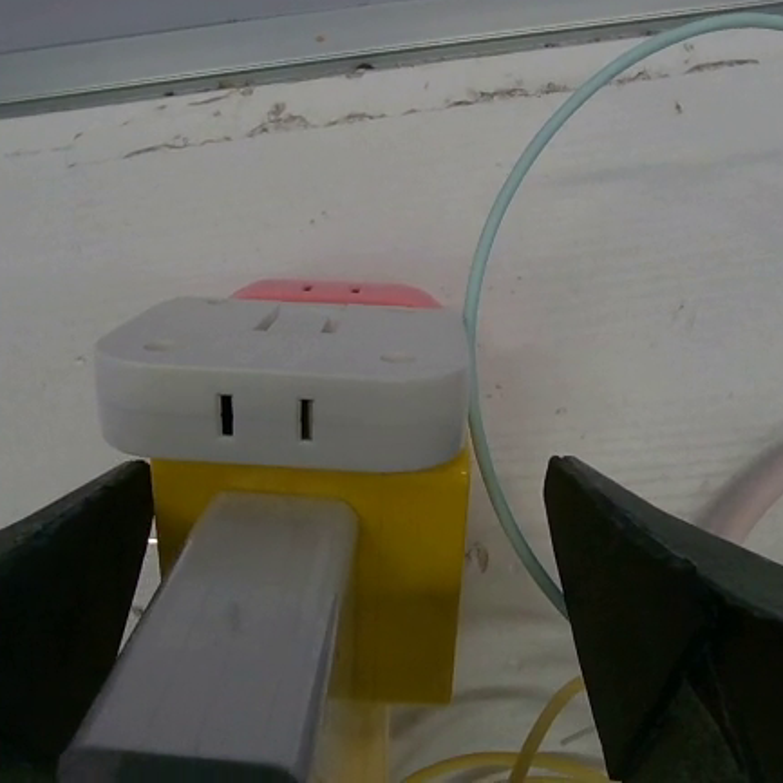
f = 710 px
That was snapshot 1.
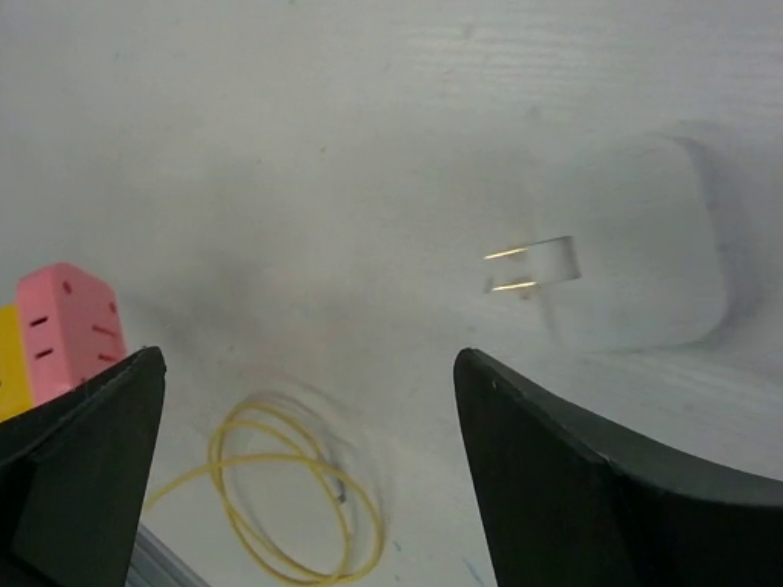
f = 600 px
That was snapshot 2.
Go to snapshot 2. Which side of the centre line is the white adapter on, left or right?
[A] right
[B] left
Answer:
A
